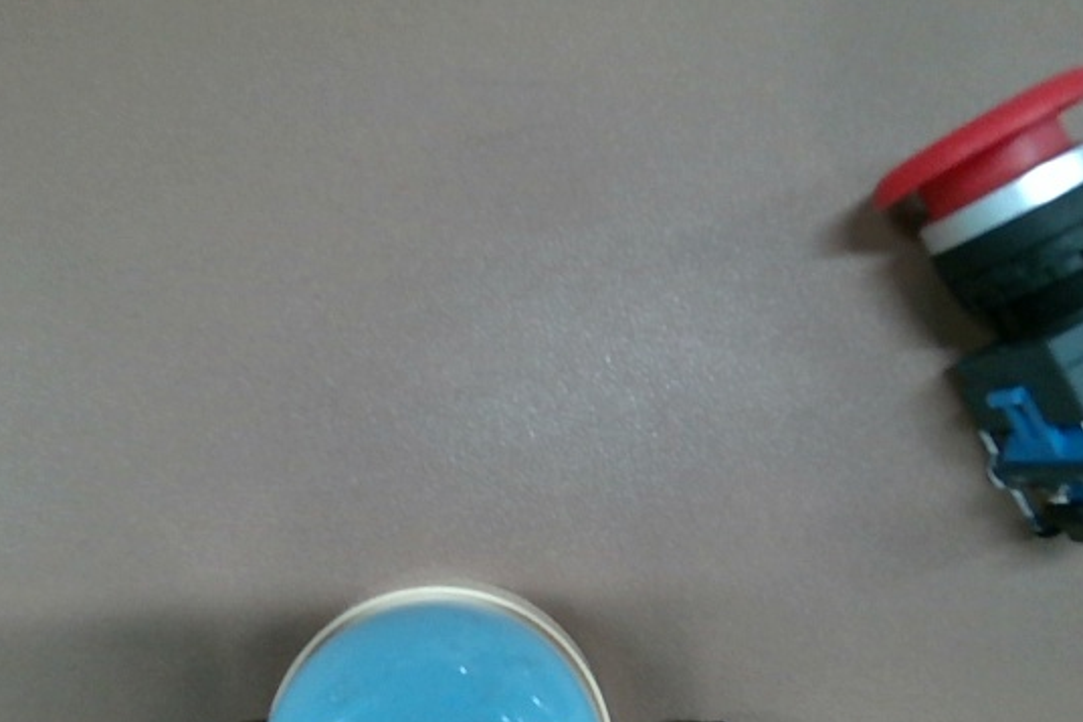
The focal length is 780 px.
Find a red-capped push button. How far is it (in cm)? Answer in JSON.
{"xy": [1019, 134], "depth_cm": 12.7}
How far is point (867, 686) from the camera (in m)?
0.15
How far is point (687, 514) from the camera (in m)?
0.15
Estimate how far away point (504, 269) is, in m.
0.16
